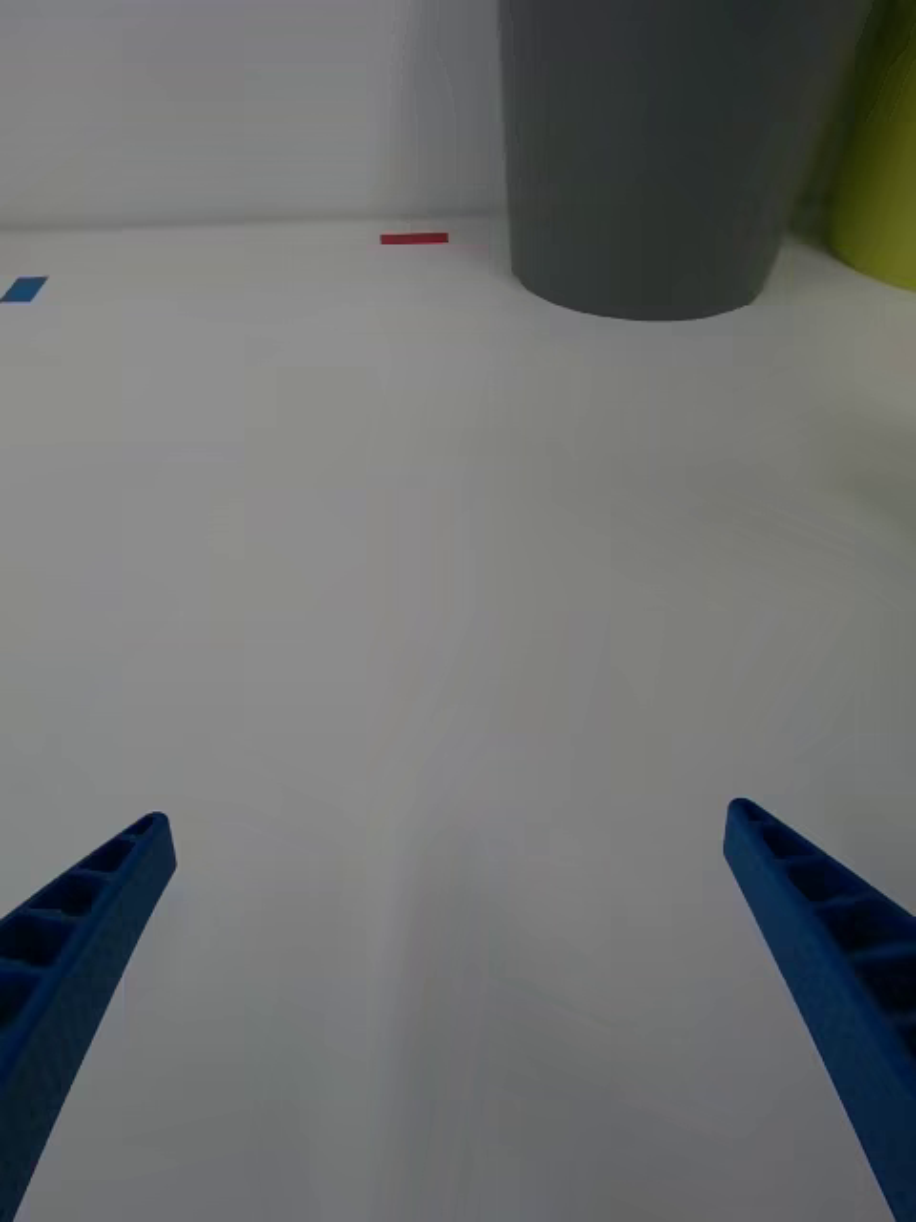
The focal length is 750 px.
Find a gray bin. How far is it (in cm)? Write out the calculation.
Location: (659, 155)
Edges: (506, 160), (813, 160)
Span in pixels = 813 − 506 = 307 px
Physical span ≈ 15.7 cm
Depth = focal length × physical span / span in pixels = 750 × 15.7 / 307 = 38.4 cm
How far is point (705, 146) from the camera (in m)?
0.346
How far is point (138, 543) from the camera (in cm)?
28.1
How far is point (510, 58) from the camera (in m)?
0.369
